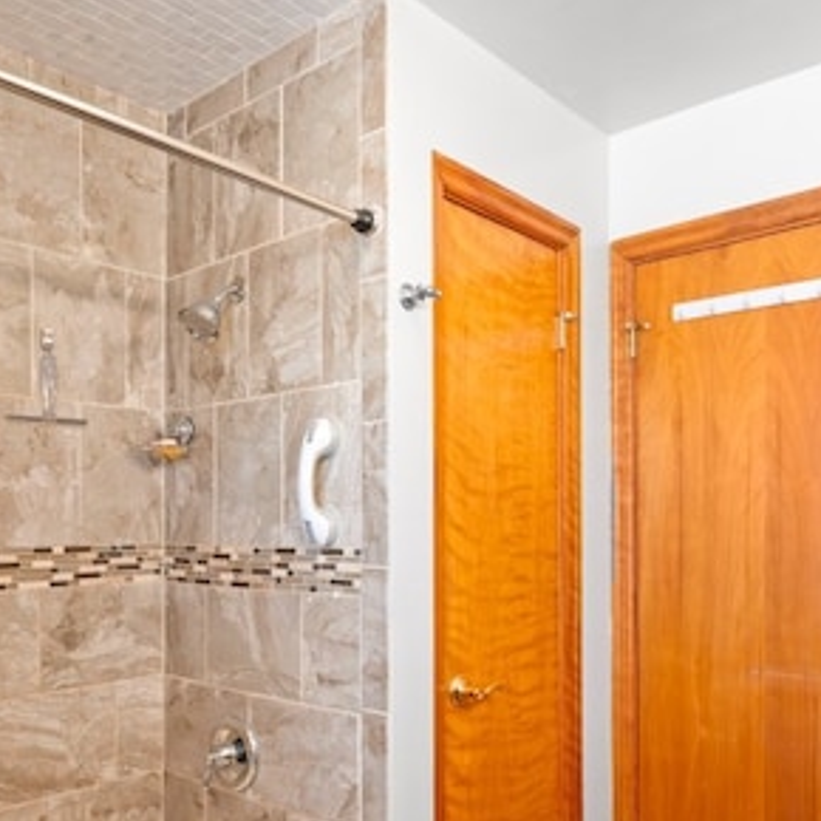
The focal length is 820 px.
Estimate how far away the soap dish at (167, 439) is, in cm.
217.4
